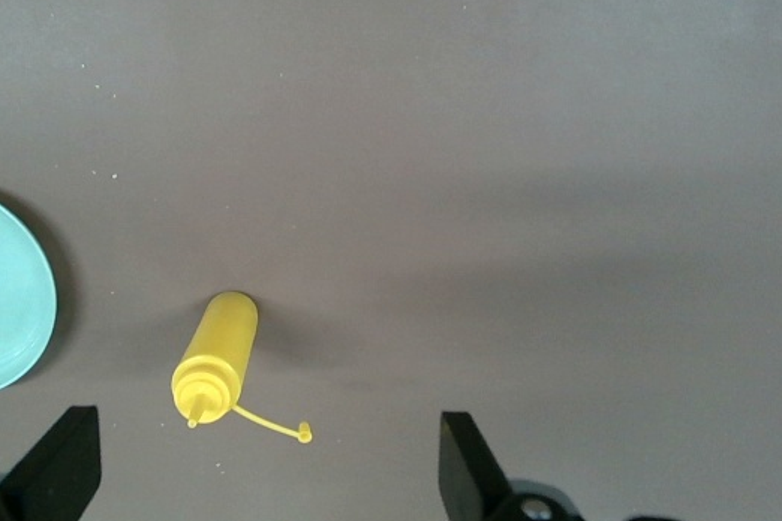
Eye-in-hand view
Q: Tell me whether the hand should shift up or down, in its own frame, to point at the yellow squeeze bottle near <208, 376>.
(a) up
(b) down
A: (b)
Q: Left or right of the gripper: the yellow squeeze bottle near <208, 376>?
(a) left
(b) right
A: (a)
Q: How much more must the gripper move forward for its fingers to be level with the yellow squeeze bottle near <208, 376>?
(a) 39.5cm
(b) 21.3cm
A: (b)
